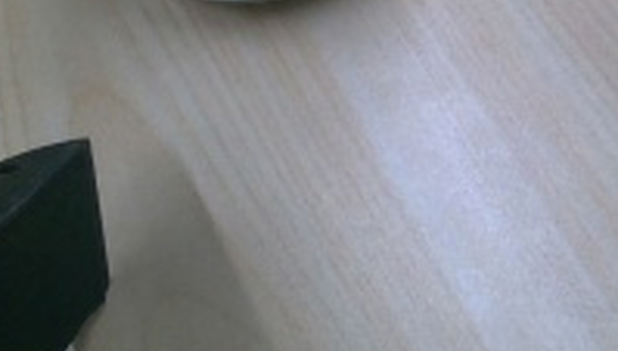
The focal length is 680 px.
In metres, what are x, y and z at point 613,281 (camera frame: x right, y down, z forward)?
(0.056, 0.019, 0.120)

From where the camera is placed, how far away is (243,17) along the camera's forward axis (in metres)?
0.150

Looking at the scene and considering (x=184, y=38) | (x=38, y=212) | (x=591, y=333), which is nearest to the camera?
(x=38, y=212)

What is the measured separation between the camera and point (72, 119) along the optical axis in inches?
5.63

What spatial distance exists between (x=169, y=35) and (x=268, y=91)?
0.027 meters

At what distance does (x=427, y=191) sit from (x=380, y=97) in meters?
0.022

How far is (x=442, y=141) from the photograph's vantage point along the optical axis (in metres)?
0.134

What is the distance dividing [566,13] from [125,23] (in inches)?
3.86

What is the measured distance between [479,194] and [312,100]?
0.039 meters

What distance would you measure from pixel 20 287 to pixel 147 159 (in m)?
0.061

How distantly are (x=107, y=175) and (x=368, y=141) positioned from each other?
0.171ft

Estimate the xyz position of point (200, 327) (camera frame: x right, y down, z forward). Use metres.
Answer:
(-0.019, 0.027, 0.124)

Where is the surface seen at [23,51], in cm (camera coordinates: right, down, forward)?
(-6.2, -2.7, 15.0)

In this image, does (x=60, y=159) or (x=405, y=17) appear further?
(x=405, y=17)

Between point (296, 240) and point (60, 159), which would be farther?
point (296, 240)

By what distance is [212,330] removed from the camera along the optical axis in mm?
123

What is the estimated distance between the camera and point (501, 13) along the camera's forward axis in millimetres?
145

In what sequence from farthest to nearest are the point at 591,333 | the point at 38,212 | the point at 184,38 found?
the point at 184,38
the point at 591,333
the point at 38,212

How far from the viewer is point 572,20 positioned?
142 millimetres

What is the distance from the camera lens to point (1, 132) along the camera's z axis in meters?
0.143

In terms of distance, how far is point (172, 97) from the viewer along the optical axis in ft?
0.469

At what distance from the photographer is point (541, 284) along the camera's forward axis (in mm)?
122

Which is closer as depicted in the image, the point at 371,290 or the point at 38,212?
the point at 38,212
